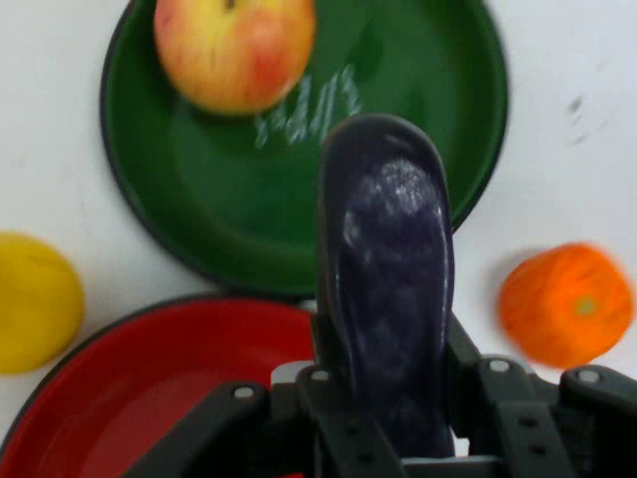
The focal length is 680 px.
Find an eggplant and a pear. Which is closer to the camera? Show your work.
Eggplant: pixel (388, 274), depth ≈ 17.0 cm
Pear: pixel (0, 302), depth ≈ 32.8 cm
Comparison: 17.0 < 32.8
Closer to the camera: eggplant
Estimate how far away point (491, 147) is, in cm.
36.1
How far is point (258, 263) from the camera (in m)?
0.381
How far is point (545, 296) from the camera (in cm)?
33.2
